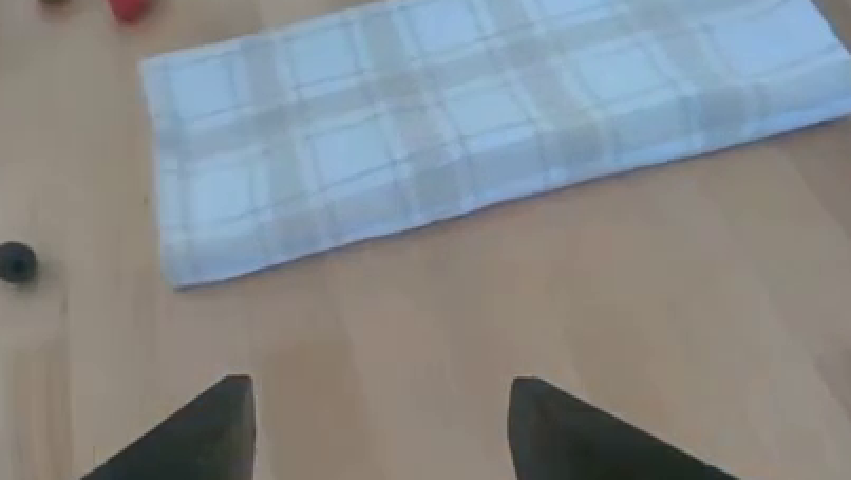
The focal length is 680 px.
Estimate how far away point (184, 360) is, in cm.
34.1
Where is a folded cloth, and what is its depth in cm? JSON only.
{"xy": [501, 94], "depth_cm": 36.6}
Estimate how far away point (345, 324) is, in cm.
33.6
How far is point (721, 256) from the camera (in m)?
0.321
